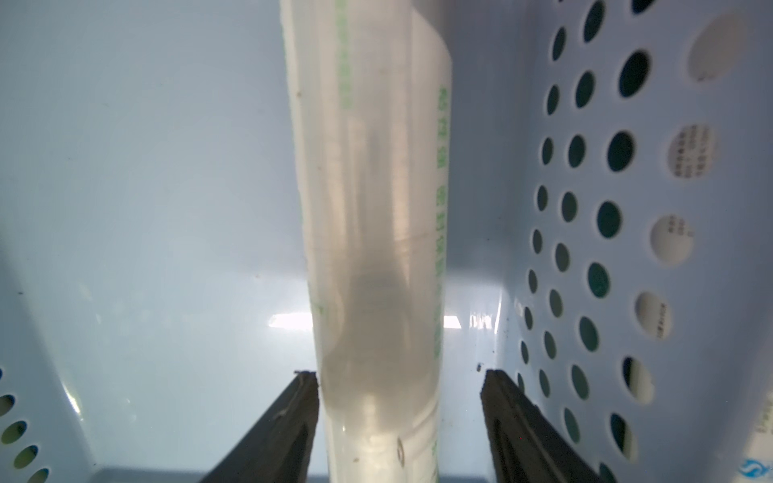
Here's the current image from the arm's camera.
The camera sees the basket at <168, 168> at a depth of 0.114 metres.
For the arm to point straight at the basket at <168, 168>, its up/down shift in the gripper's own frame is 0.061 metres up.
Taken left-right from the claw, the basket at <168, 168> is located 0.101 metres left.
